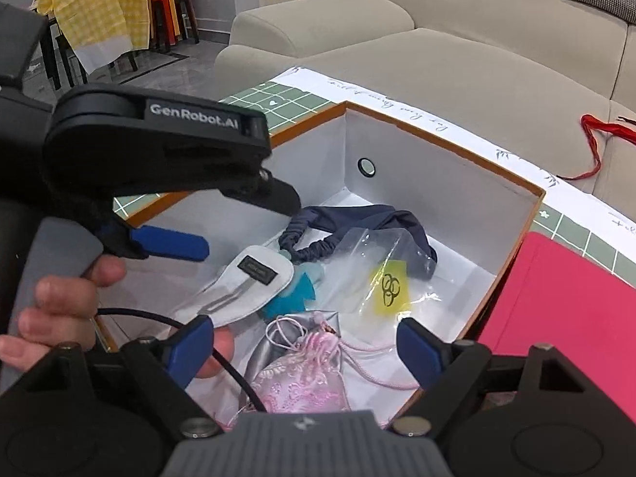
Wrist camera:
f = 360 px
Query: With image rows numbered from the top starting at zero, is the row number of the navy elastic headband larger than that of the red flat folder?
Result: no
Query: Seen through the front of a slide of this image, which side holds the red flat folder, right or left?
Result: right
Query: In a left-right mirrored copy of the photo, which side of the red flat folder is the navy elastic headband on, right or left?
Result: right
Query: Would a line sliding down from the top of the photo reach the navy elastic headband before the pink embroidered drawstring pouch?
Result: yes
Query: If a fog effect that thickens with distance were added to this image, which of the pink embroidered drawstring pouch or the navy elastic headband would stay more clearly visible?
Result: the pink embroidered drawstring pouch
